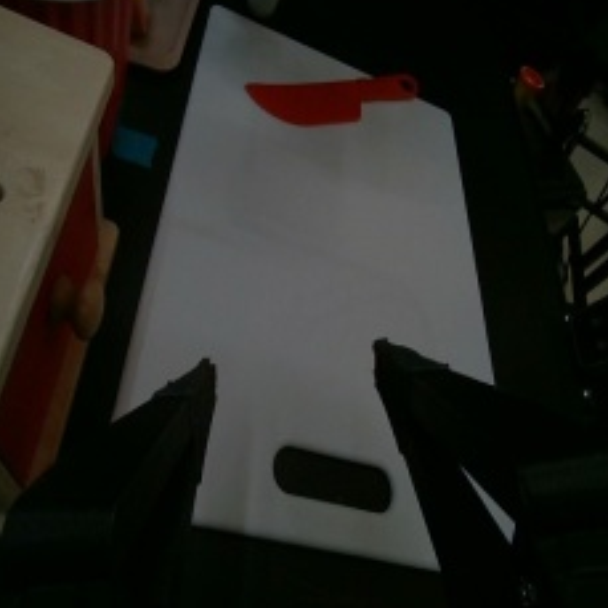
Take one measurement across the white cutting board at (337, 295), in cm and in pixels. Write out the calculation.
True span ~ 27.8 cm
Edge pixels: (155, 252), (483, 330)
Span in the image = sqrt((483 - 155)**2 + (330 - 252)**2) = 337 px
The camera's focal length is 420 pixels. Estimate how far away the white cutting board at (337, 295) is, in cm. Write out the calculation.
Depth = focal length * true span / span in the image = 420 * 27.8 / 337 = 34.6 cm
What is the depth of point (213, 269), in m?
0.303
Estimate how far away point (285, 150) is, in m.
0.373
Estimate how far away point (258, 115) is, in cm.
38.0
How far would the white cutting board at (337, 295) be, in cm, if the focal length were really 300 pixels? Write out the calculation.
Depth = focal length * true span / span in the image = 300 * 27.8 / 337 = 24.7 cm
